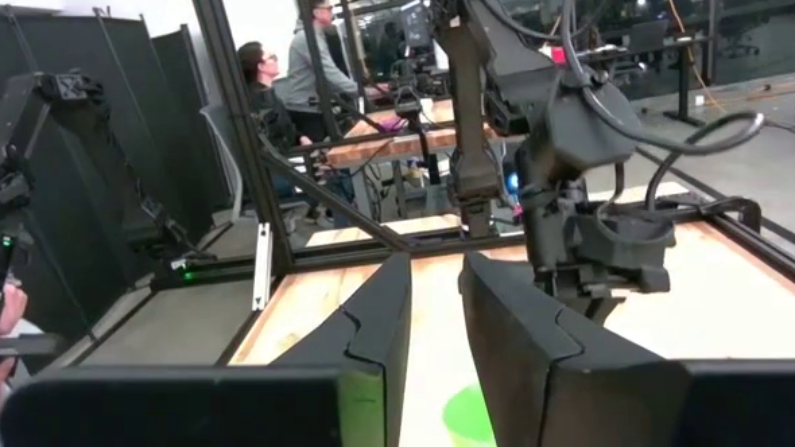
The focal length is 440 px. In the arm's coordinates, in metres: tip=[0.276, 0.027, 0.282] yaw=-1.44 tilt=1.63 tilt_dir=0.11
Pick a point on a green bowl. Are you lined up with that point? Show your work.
Green bowl: at (465, 412)
Where the gripper would land if lowered vertically: below the picture
Gap right in the picture ≈ -0.010 m
Gap up in the picture ≈ 0.260 m
Picture right, in the arm's axes = (cos(yaw), sin(yaw)) = (cos(-1.44), sin(-1.44)) = (0.130, -0.991)
Picture up, in the arm's axes = (-sin(yaw), cos(yaw)) = (0.991, 0.130)
Move = gap right * picture right + gap up * picture up = -0.010 * (0.130, -0.991) + 0.260 * (0.991, 0.130) = (0.256, 0.044) m
New position = tip + move = (0.276, 0.027) + (0.256, 0.044) = (0.532, 0.071) m
Distance to move = sqrt(0.256^2 + 0.044^2) = 0.260 m
Lined up (within 0.02 m)? 0.260 >= 0.02, so no
